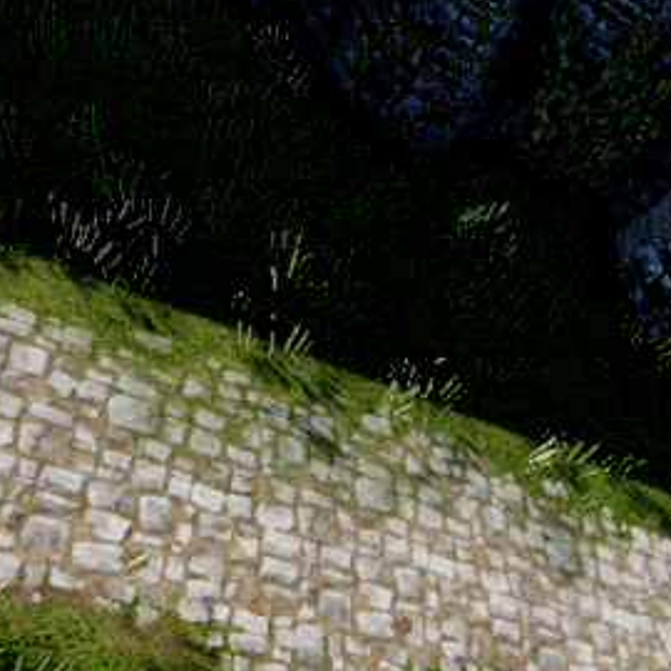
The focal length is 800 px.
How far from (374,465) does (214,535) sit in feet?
7.70

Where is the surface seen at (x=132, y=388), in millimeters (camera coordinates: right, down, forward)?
(-2057, 640, 8506)

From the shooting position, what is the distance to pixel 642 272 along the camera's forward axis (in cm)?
1589

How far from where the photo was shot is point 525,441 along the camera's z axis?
10.9m

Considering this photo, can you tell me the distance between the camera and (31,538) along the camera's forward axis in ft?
22.7

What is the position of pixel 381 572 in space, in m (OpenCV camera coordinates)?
(0.50, 2.59, 8.25)

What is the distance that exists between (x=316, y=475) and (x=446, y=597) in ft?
6.52

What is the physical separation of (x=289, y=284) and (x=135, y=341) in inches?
97.4

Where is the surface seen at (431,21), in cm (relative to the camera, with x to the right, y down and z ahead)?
(163, -482, 1395)

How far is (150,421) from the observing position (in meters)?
8.32

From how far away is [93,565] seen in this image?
274 inches

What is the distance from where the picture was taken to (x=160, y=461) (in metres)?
8.04

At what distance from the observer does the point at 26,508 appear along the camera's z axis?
7081mm

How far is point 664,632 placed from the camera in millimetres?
9532

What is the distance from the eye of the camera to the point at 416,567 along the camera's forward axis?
27.9 ft

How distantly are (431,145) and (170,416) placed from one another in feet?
28.4
